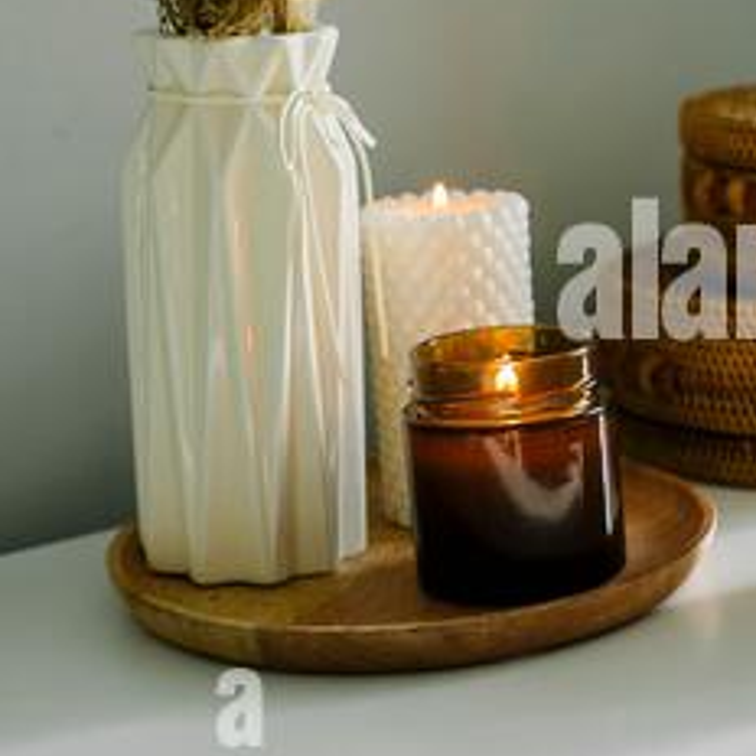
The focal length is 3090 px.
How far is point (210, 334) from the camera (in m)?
1.070
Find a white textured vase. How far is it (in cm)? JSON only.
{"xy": [249, 311], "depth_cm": 107.2}
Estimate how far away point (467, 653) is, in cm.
104.6
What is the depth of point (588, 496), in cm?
107.6
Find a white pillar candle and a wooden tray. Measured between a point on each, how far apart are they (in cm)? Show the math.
White pillar candle: pixel (435, 298), depth ≈ 114.6 cm
Wooden tray: pixel (395, 601), depth ≈ 107.4 cm
Offset in the image plane ≈ 10.6 cm
Depth offset = 114.6 - 107.4 = 7.2 cm
Distance = √(offset in the image plane² + depth offset²) = √(10.6² + 7.2²) = 12.8 cm
